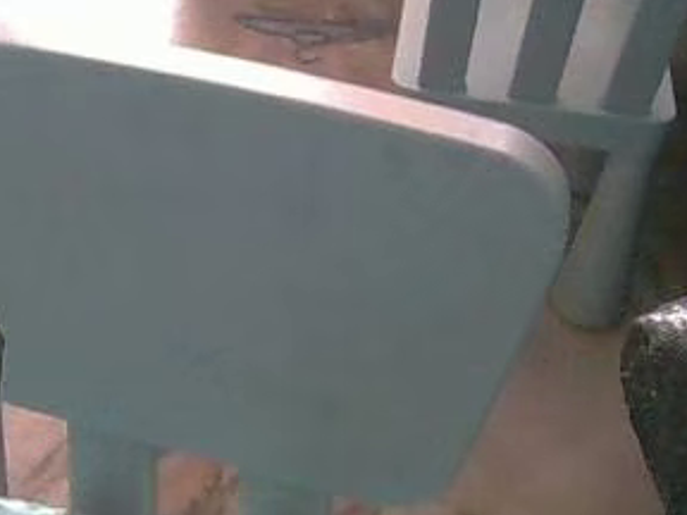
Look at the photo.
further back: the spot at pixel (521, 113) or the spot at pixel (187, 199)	The spot at pixel (521, 113)
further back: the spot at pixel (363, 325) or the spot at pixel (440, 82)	The spot at pixel (440, 82)
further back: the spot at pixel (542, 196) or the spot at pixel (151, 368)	The spot at pixel (151, 368)
